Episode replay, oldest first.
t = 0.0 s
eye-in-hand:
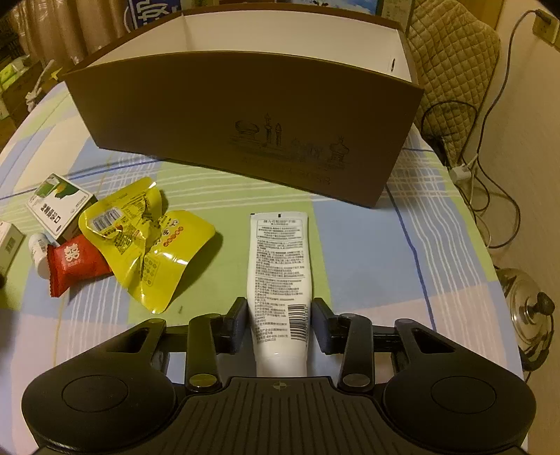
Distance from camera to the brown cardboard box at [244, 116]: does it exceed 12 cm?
Yep.
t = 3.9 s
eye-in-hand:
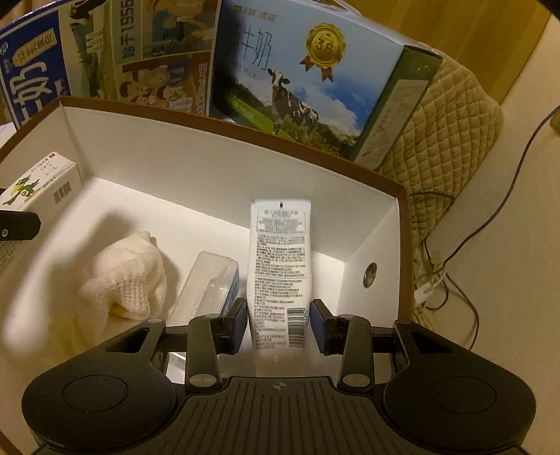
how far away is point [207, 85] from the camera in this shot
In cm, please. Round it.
29 cm.
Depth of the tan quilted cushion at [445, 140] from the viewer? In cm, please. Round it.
44 cm.
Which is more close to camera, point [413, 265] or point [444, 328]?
Point [413, 265].
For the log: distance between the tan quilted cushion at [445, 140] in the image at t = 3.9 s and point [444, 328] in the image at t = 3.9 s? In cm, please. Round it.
50 cm.
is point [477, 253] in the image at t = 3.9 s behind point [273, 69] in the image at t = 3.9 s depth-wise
Yep.
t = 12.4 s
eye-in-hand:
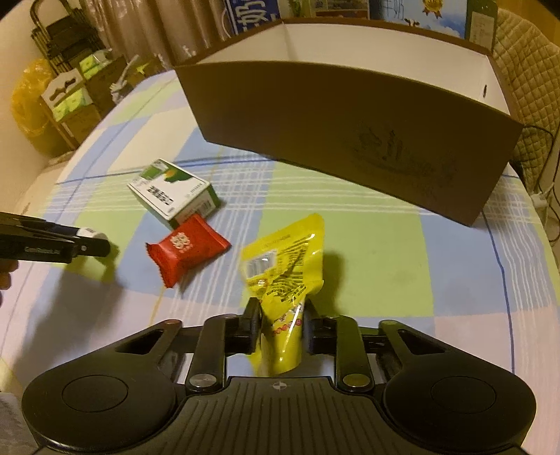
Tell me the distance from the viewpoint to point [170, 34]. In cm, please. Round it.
117 cm.
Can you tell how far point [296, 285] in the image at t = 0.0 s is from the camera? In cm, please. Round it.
15 cm.
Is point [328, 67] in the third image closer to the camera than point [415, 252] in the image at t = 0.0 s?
Yep.
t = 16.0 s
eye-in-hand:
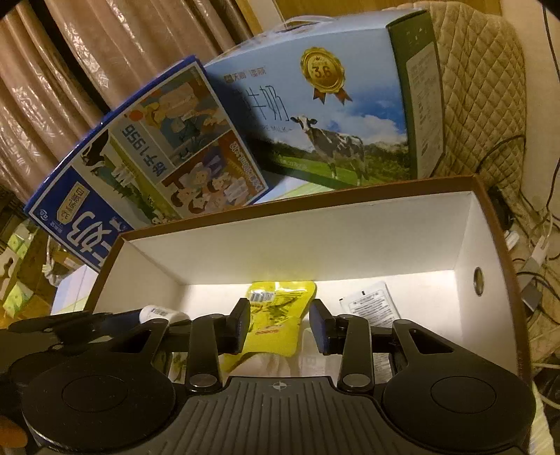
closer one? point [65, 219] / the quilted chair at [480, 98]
Point [65, 219].
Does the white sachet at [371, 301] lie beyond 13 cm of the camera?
Yep.
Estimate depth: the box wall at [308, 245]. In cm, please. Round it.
21 cm.
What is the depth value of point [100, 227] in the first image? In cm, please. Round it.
18 cm.
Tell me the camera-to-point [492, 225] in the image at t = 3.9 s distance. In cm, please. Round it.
48 cm.
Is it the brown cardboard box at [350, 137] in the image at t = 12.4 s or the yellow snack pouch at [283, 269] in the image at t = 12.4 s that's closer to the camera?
The yellow snack pouch.
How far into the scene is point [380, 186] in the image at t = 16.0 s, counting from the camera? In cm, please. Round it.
15 cm.
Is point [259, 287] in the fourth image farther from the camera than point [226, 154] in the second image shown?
Yep.
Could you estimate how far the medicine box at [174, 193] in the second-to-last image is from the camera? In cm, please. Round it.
24 cm.
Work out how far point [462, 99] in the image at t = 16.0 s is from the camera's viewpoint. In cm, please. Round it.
33 cm.
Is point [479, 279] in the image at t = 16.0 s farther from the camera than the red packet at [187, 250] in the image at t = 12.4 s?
Nope.
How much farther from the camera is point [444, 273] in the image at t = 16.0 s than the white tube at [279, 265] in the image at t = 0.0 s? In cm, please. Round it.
5 cm.
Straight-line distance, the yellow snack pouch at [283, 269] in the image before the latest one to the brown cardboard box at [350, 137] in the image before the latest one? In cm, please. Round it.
13 cm.
